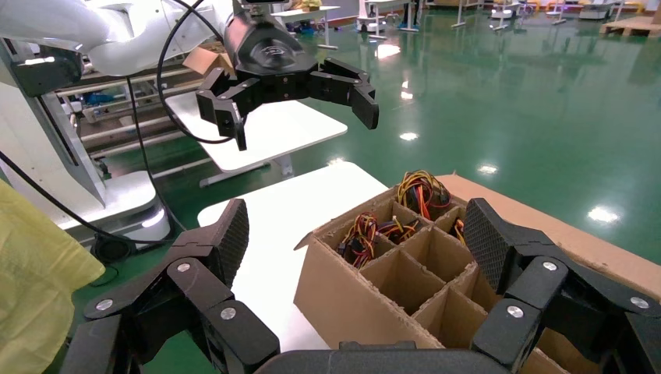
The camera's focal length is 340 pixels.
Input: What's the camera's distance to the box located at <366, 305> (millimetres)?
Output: Roughly 450 mm.
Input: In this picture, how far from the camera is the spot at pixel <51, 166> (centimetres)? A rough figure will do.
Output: About 149 cm from the camera.
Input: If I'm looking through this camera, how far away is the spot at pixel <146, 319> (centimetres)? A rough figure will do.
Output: 9 cm, roughly.
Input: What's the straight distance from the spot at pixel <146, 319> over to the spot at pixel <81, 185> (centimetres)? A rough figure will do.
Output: About 189 cm apart.
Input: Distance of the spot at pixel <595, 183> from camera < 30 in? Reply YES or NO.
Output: NO.
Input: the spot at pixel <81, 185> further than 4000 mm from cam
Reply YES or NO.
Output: NO.
